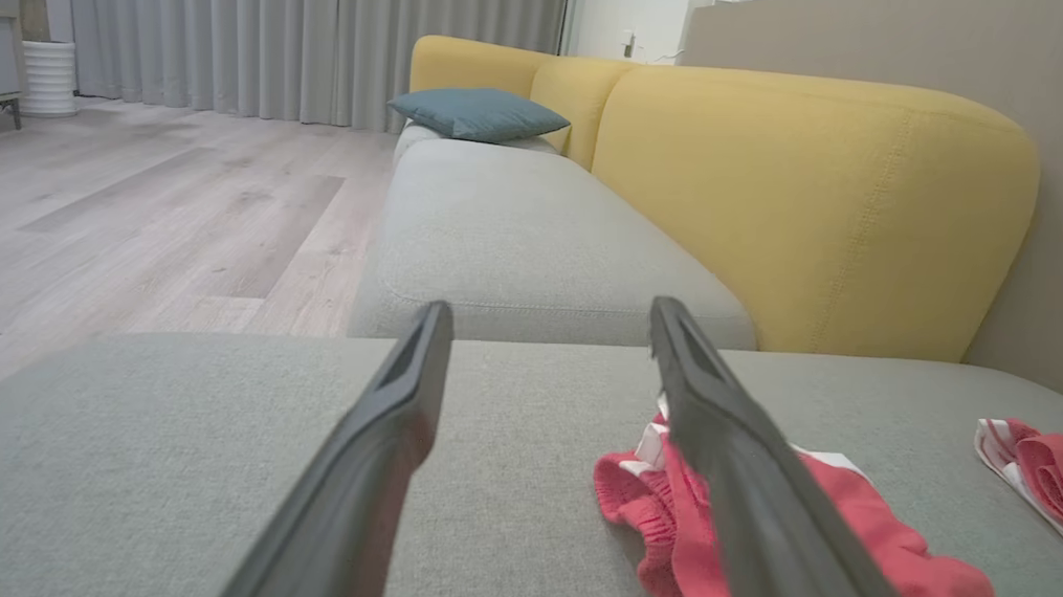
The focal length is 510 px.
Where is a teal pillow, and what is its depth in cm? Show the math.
Pixel: (478, 113)
Edges: (403, 116), (562, 116)
Apparent size = 562 - 403 = 159 px
Physical size ≈ 56.0 cm
Distance from the camera = focal length · physical size / apparent size = 510 · 56.0 / 159 = 179.6 cm
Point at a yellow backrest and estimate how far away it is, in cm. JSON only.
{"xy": [820, 184], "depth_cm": 70.1}
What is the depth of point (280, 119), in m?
3.371
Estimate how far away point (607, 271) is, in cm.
73.2
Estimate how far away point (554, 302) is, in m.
0.660
